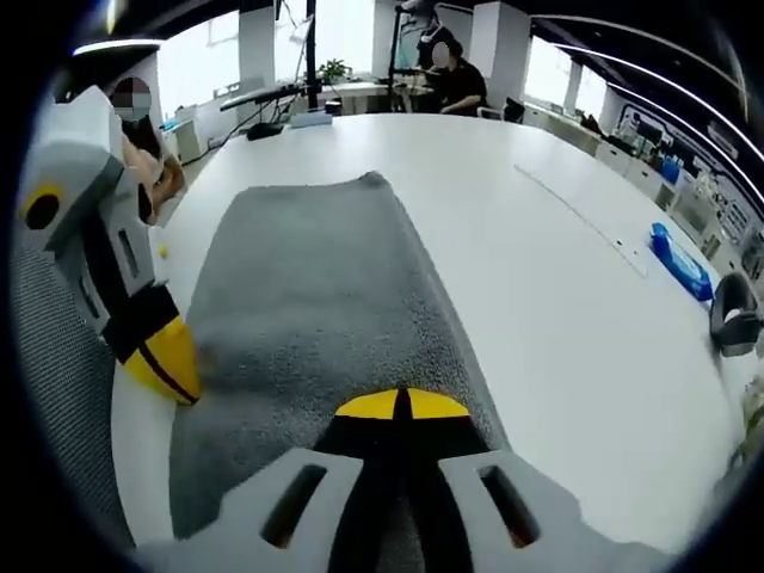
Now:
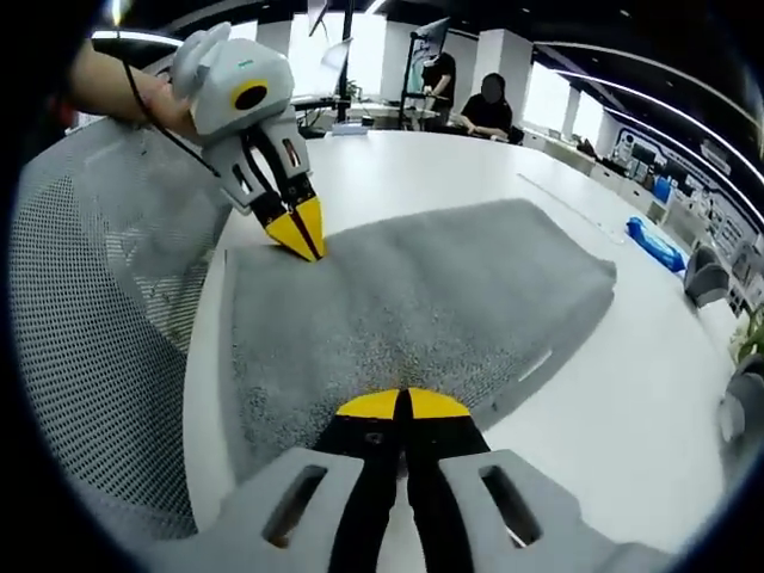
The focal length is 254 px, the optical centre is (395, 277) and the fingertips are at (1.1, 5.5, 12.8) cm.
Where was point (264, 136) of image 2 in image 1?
[102, 228]
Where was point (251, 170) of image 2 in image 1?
[93, 284]
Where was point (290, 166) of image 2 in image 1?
[130, 277]
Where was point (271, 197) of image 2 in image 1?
[117, 326]
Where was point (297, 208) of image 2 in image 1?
[148, 343]
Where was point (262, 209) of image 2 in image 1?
[113, 343]
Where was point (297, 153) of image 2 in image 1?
[135, 254]
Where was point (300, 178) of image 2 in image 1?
[146, 295]
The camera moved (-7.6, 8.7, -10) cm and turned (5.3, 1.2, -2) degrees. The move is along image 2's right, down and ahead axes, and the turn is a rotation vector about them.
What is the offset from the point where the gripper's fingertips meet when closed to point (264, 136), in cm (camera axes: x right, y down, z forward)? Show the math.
Same point in image 1: (102, 228)
Lens distortion: too large to triangulate
Depth by eye ≈ 16.0 cm
Right of the camera ≈ -10.5 cm
Down from the camera ≈ -11.3 cm
From the fingertips = (right, down, depth) − fingertips = (-10.5, -11.3, 16.0) − (1.1, 5.5, 12.8) = (-11.6, -16.8, 3.2) cm
Is that point where the fingertips would close? no
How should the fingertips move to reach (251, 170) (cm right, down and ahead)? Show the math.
Same point in image 1: (93, 284)
Lens distortion: too large to triangulate
Depth by eye ≈ 15.7 cm
Right of the camera ≈ -11.0 cm
Down from the camera ≈ -8.2 cm
From the fingertips = (right, down, depth) − fingertips = (-11.0, -8.2, 15.7) − (1.1, 5.5, 12.8) = (-12.1, -13.7, 2.9) cm
Is that point where the fingertips would close? no
